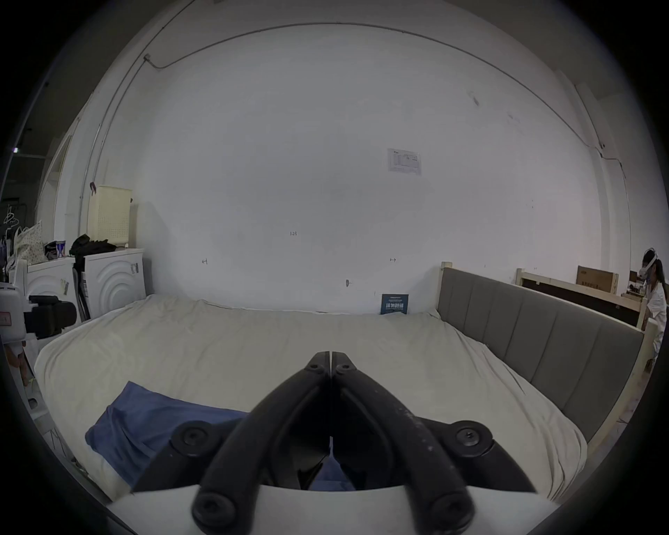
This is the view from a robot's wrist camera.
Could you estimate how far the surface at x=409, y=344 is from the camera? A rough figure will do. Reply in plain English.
The surface at x=409, y=344 lies at roughly 75 centimetres from the camera.

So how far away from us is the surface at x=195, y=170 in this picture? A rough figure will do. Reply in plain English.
The surface at x=195, y=170 lies at roughly 110 centimetres from the camera.

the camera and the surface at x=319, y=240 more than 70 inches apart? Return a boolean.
false

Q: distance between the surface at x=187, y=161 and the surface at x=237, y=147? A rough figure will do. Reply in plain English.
The distance separating the surface at x=187, y=161 and the surface at x=237, y=147 is roughly 46 centimetres.

